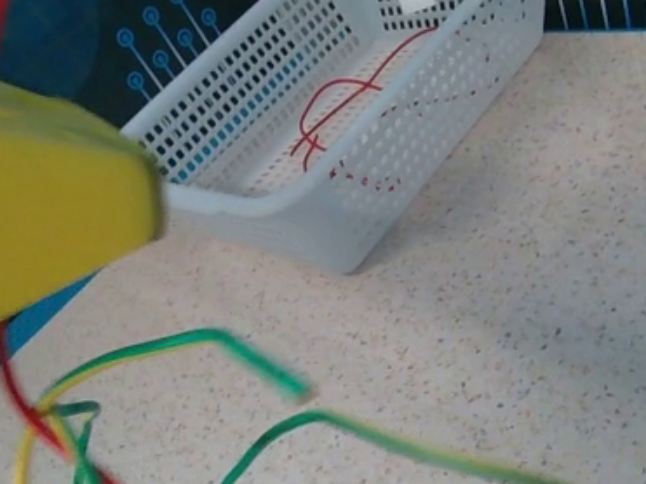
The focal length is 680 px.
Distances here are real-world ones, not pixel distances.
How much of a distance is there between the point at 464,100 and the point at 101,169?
1.383 ft

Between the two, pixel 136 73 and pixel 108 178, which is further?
pixel 136 73

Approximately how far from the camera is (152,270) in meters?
0.60

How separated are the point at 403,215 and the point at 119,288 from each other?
27.3 cm

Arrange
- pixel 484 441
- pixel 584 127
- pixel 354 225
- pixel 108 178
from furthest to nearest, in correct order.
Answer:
pixel 584 127, pixel 354 225, pixel 484 441, pixel 108 178

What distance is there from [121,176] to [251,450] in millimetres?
319

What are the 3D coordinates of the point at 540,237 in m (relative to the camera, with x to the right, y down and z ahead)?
(0.131, -0.002, 0.416)

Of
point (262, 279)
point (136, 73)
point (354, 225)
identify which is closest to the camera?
point (354, 225)

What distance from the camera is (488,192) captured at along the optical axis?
469 millimetres

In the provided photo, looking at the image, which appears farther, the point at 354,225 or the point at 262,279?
the point at 262,279

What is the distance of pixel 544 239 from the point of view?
413 millimetres

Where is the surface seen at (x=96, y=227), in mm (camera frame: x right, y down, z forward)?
(-36, -2, 107)

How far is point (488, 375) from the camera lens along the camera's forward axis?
36.1 centimetres

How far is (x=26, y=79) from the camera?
25.49 inches

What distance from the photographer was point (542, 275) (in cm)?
39.3

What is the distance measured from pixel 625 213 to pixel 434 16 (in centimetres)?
31.4

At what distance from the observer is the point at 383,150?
1.419 ft

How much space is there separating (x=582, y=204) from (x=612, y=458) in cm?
17.2

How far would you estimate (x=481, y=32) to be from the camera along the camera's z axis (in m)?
0.48

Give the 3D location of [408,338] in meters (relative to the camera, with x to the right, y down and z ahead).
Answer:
(0.051, 0.058, 0.406)

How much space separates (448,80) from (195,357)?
0.26m

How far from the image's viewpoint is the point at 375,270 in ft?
1.52

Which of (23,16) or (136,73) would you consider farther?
(136,73)
